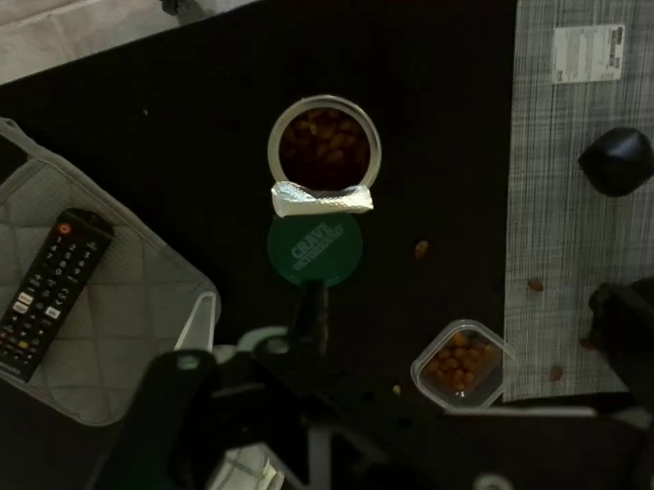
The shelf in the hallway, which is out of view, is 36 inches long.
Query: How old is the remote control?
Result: I can't tell from the photo.
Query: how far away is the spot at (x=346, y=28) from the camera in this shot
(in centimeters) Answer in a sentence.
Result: The camera sees the spot at (x=346, y=28) at a depth of 41.2 cm.
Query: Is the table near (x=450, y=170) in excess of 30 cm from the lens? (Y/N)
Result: Y
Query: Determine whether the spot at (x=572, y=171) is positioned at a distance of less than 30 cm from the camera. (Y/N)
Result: N
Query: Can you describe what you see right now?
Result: I'm looking down at a dark surface with two clear containers of small brownish pieces, a green lid, a strip of foil, a black remote on a quilted pad, a gray woven mat and a few scattered pieces, with parts of a dark gripper in view.
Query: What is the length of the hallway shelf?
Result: 36 inches.
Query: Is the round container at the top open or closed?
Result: Open.
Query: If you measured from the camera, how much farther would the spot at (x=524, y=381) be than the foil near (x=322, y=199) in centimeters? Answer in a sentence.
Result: Along the optical axis, the spot at (x=524, y=381) is offset behind the foil near (x=322, y=199) by 14.3 cm.
